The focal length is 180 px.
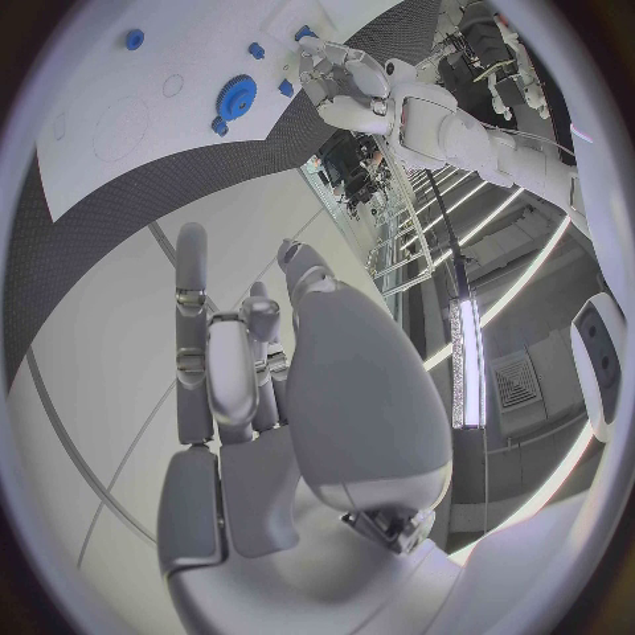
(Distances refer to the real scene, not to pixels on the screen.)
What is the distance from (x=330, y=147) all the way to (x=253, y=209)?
117.5 centimetres

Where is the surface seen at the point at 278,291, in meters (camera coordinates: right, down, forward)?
(-0.236, -0.154, 1.277)

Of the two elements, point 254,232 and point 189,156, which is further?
point 254,232

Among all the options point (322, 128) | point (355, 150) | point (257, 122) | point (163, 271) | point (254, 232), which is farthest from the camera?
point (355, 150)

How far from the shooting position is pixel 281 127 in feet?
1.063

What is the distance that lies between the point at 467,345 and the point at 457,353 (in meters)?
0.044

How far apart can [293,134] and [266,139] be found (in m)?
0.102

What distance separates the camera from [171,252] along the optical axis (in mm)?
958

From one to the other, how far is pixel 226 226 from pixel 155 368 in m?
0.905

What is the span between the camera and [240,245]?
3.879 ft

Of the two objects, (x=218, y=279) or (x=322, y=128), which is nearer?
(x=322, y=128)

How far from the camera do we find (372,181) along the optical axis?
1.765m

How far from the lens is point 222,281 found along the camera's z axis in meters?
1.137

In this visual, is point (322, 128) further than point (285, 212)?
No

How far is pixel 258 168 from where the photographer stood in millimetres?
443

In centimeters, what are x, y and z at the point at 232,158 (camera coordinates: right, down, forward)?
(-17.1, -27.8, 30.7)

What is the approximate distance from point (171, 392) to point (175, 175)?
1097mm

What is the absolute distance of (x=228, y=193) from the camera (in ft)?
3.666

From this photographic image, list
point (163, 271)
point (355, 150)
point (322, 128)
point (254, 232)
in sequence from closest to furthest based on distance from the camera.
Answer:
1. point (322, 128)
2. point (163, 271)
3. point (254, 232)
4. point (355, 150)

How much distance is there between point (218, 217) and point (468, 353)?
1521 millimetres

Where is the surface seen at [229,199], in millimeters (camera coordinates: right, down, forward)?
(-598, -700, 1125)

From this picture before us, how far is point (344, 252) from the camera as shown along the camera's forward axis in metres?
1.431

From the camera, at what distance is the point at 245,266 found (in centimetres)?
119.7
